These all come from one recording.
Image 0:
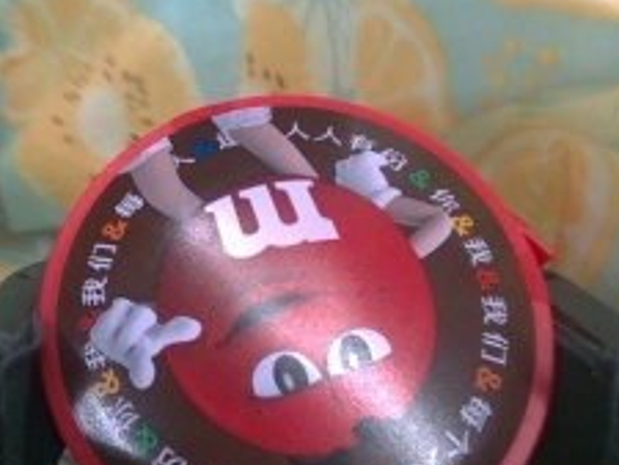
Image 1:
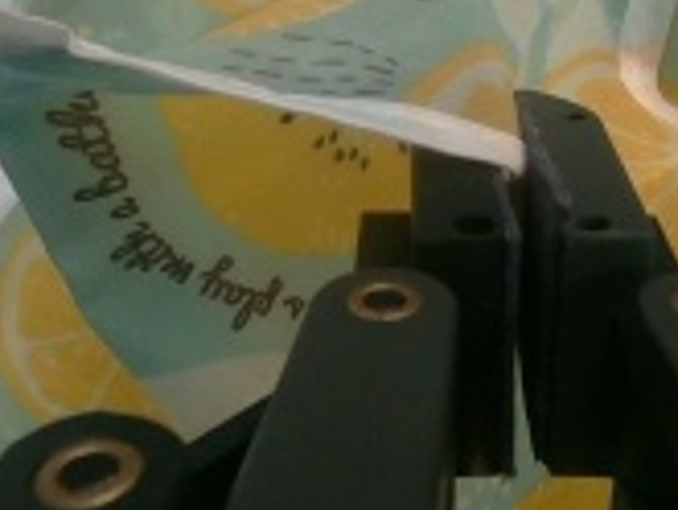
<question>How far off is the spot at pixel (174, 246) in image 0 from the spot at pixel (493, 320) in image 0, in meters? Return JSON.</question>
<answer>{"answer_m": 0.041}</answer>
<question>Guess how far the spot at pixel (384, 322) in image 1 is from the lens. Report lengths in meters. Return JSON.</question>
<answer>{"answer_m": 0.075}</answer>
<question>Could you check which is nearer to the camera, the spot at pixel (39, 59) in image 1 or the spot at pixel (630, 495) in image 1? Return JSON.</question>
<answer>{"answer": "spot at pixel (630, 495) in image 1"}</answer>
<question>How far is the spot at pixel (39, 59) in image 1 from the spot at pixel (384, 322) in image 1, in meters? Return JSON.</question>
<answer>{"answer_m": 0.055}</answer>
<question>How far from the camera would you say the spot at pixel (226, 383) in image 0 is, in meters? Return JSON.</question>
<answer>{"answer_m": 0.070}</answer>
